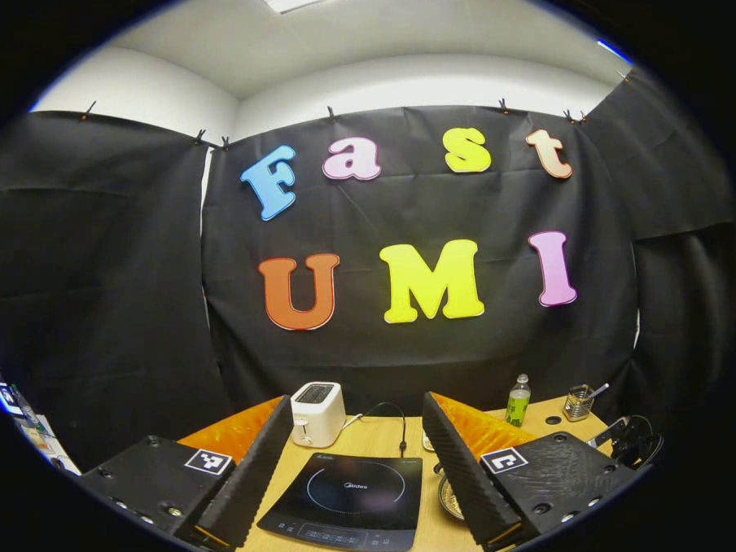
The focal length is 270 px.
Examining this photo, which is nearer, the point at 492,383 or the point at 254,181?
the point at 492,383

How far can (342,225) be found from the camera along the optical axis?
0.897 metres

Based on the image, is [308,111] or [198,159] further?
[308,111]

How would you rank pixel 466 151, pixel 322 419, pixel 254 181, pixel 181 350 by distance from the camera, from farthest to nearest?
pixel 254 181 → pixel 466 151 → pixel 181 350 → pixel 322 419

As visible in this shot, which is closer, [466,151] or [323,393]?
[323,393]

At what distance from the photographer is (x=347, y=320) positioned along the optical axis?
2.799 ft

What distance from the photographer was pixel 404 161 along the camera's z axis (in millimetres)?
885

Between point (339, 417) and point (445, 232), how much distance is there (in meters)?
0.744

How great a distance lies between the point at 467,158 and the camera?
33.74 inches

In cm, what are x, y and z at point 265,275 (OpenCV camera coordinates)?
(-37.7, -0.4, 91.0)

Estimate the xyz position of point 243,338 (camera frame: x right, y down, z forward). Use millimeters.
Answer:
(-477, 269, 893)

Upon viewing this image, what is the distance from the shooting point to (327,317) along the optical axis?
863mm

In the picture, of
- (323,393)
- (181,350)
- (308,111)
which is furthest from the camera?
(308,111)

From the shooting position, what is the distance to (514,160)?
32.07 inches

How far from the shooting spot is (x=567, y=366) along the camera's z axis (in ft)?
2.289

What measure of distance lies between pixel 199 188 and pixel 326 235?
680mm

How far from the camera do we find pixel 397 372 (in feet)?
2.669

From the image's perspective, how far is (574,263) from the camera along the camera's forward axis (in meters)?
0.732

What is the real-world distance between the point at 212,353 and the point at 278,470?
0.626 m

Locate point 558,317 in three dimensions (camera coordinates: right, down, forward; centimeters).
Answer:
(68.0, 16.1, 73.8)

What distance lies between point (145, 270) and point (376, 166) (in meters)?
0.959

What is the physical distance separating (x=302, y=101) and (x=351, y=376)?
1.744m

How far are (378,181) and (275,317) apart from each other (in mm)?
672
